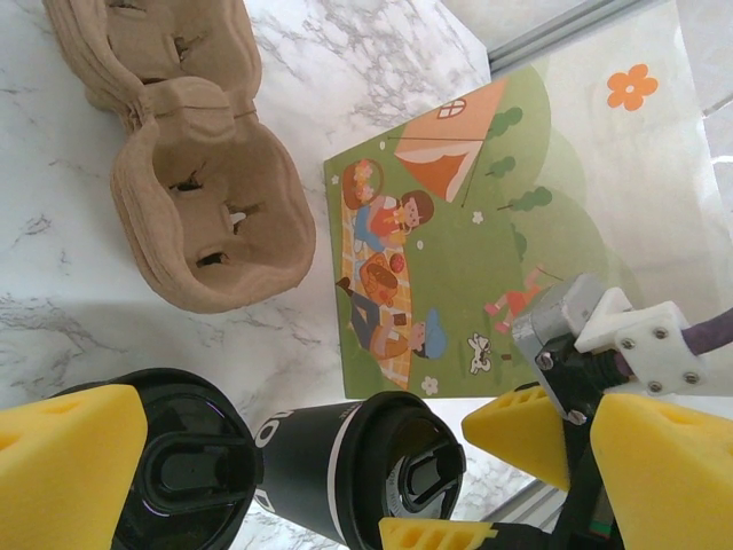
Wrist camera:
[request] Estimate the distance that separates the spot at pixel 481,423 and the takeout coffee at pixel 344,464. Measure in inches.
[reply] about 3.2 inches
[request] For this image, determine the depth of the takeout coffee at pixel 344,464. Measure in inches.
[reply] about 8.5 inches
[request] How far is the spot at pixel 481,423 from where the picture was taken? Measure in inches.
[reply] about 9.7 inches
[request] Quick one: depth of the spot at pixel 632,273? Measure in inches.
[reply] about 9.7 inches
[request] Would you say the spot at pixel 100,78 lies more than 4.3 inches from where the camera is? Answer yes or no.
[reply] yes
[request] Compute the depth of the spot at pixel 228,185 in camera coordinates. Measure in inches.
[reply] about 11.2 inches
